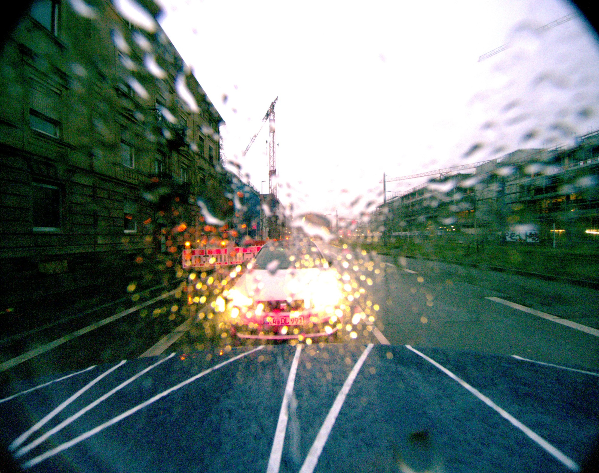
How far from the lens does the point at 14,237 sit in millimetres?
6899

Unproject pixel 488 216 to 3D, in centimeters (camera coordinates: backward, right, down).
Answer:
(-5259, 4699, -555)

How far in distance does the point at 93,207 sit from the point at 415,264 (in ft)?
50.6

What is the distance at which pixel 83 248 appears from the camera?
9.12 m

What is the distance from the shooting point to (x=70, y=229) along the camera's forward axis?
8614mm

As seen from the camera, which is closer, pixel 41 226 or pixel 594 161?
pixel 41 226

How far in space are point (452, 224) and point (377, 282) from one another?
73096 mm

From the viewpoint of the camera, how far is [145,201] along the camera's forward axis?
1261 centimetres

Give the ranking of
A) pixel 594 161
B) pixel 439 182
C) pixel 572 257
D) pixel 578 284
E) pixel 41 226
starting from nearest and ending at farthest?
pixel 578 284 < pixel 41 226 < pixel 572 257 < pixel 594 161 < pixel 439 182

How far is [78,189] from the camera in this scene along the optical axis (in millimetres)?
8885

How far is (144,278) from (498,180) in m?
69.6

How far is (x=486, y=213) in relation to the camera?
53276 millimetres

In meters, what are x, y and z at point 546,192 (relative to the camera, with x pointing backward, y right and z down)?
(-40.26, 46.97, -8.91)

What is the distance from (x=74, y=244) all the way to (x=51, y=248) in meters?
0.78

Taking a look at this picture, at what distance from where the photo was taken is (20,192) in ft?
23.2

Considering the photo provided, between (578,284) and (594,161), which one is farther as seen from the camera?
(594,161)

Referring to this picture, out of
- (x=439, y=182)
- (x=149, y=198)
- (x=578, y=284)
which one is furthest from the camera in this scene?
(x=439, y=182)

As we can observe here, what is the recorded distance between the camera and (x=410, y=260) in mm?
11970

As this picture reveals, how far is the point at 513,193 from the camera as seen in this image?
151 feet

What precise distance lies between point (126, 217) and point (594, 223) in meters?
59.6

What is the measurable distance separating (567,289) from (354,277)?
5644 millimetres

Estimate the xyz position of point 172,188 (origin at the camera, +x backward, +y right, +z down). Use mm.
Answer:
(-15341, -9324, -3643)

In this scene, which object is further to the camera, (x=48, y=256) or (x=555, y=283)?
(x=48, y=256)
